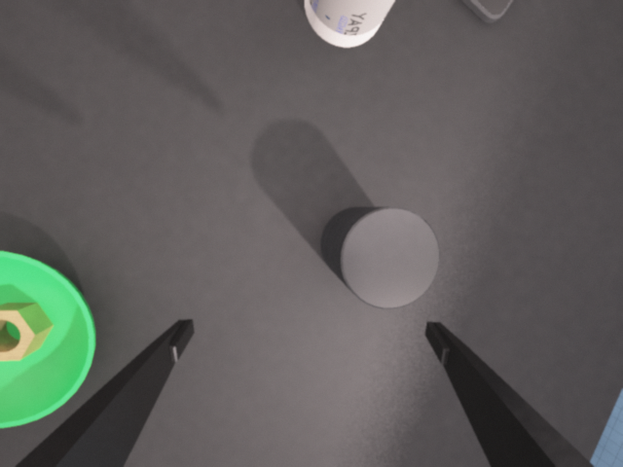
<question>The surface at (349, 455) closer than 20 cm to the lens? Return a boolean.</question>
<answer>False</answer>
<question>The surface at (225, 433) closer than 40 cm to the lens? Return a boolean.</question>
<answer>True</answer>
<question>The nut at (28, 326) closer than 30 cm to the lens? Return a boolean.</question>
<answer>True</answer>
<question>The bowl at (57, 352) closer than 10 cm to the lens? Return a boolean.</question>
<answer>False</answer>
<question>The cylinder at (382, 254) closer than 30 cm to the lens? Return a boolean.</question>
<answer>True</answer>
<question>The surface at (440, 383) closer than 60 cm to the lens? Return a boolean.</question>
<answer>True</answer>
